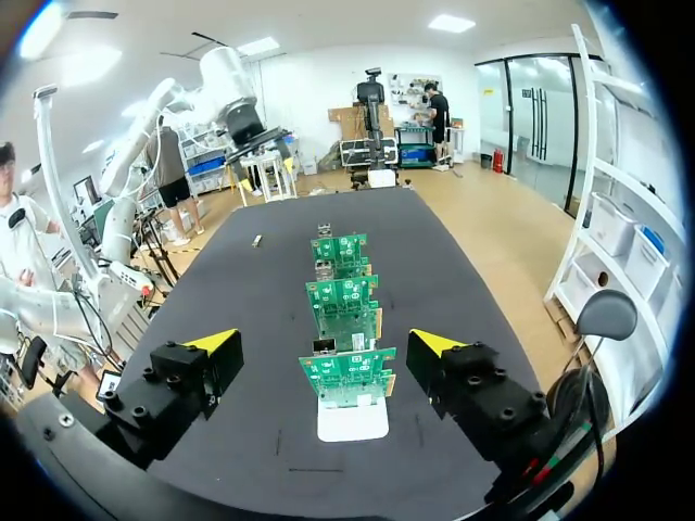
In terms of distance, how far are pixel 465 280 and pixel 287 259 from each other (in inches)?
14.62

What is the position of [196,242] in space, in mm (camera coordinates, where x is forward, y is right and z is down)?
(2439, -1666, -129)

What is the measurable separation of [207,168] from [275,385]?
14.699 feet

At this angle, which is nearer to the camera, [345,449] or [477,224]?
[345,449]

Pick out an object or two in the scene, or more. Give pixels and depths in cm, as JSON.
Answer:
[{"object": "green boards", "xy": [350, 375], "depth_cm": 15.5}, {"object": "optical module", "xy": [257, 242], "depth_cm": 58.1}]

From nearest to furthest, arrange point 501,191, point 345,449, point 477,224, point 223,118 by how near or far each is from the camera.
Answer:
1. point 345,449
2. point 223,118
3. point 477,224
4. point 501,191

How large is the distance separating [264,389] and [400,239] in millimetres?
414

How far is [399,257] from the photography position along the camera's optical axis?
458mm

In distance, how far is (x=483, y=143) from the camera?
3.517 m

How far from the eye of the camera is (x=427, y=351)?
0.088 metres

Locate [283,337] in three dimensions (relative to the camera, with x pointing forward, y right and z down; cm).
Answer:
(33.1, -7.5, 12.9)

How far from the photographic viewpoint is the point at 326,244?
10.56 inches

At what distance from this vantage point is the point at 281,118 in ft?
10.612

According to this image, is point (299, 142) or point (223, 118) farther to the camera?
point (299, 142)

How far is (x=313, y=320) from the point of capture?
353 millimetres

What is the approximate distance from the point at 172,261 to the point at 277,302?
2.499 metres

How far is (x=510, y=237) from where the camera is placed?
161.2cm

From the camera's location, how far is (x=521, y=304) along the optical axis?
3.419 ft
